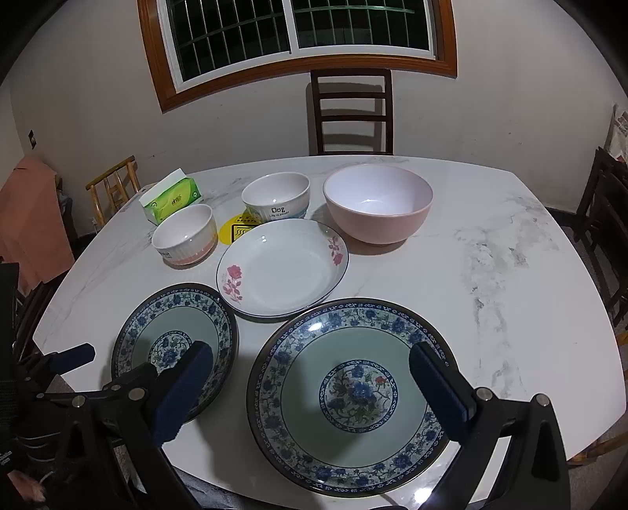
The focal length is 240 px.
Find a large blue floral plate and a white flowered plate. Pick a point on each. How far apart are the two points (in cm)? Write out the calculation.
Large blue floral plate: at (341, 417), depth: about 18.9 cm
White flowered plate: at (284, 264), depth: about 33.2 cm
Gap in the image plane: about 15.5 cm
Depth gap = 33.2 - 18.9 = 14.3 cm
Distance = sqrt(gap in the image plane^2 + depth gap^2) = sqrt(15.5^2 + 14.3^2) = 21.1 cm
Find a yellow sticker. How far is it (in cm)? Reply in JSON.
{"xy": [240, 224], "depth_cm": 42.6}
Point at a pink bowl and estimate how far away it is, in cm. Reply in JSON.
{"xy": [380, 204], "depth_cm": 37.5}
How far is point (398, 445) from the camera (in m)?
0.158
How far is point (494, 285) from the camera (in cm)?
26.1
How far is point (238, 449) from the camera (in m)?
0.177
